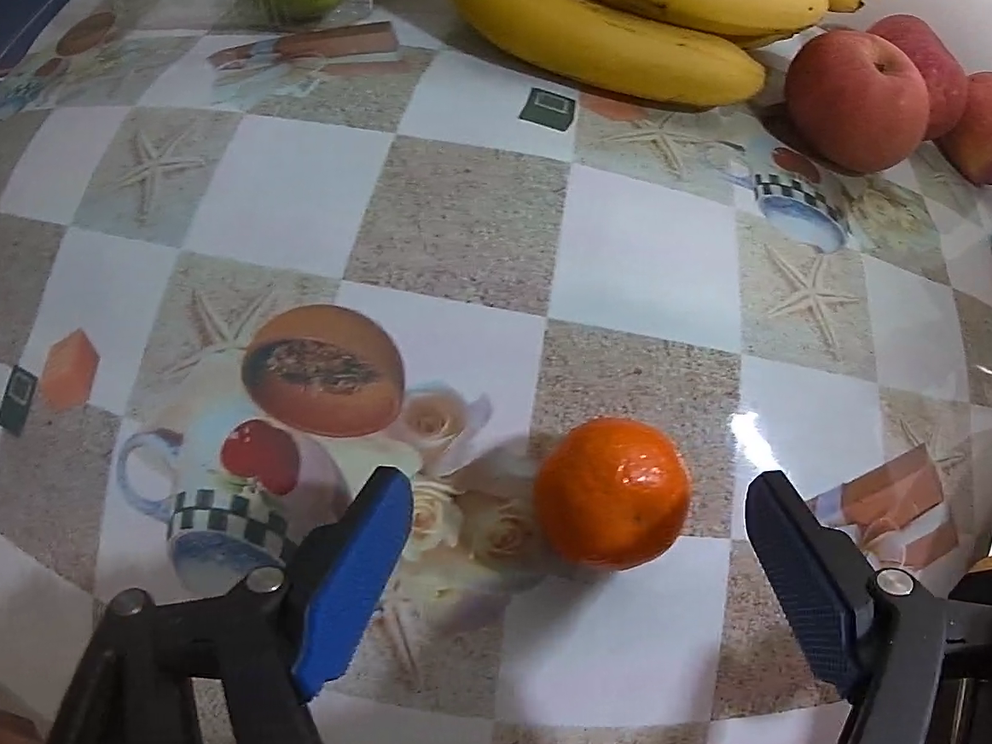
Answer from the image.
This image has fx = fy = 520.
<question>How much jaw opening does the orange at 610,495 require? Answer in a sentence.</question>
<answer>The width of the orange at 610,495 is 3.8 cm.</answer>
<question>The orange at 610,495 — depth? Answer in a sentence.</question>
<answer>The range from the camera to the orange at 610,495 is 11.6 cm.</answer>
